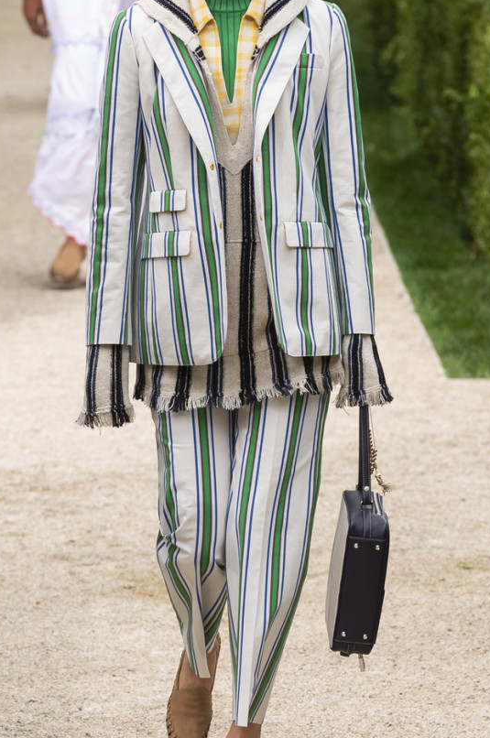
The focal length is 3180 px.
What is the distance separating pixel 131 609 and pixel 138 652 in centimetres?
49

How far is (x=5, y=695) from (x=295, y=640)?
944 mm

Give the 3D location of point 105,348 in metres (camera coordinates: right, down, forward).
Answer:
(-0.26, -0.04, 5.99)

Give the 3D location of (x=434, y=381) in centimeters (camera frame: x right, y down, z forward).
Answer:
(71, 5, 1199)

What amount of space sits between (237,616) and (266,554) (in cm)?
14

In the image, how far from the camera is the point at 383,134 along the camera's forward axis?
21840mm

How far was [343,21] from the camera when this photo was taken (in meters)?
6.09

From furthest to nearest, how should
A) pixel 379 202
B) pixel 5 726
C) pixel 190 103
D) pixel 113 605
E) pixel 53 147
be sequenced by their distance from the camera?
pixel 379 202 > pixel 53 147 > pixel 113 605 > pixel 5 726 > pixel 190 103

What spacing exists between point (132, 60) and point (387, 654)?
221 centimetres

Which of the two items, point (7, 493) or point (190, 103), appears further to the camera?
point (7, 493)

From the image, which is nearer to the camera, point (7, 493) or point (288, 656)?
point (288, 656)

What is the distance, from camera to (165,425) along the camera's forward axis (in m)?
6.06

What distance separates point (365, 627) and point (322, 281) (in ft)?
2.12

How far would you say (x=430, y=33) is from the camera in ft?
60.0

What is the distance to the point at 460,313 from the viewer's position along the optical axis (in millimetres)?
13898

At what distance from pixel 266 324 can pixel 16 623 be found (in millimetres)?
2123

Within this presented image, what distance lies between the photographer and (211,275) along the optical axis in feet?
19.3

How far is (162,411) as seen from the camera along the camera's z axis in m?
6.02

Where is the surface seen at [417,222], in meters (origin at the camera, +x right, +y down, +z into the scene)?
(0.94, -0.79, 17.29)

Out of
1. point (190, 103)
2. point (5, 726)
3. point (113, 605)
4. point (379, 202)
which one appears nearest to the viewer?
point (190, 103)

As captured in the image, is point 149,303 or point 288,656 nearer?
point 149,303

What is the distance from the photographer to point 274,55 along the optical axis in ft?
19.2

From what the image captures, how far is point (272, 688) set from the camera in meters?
6.70
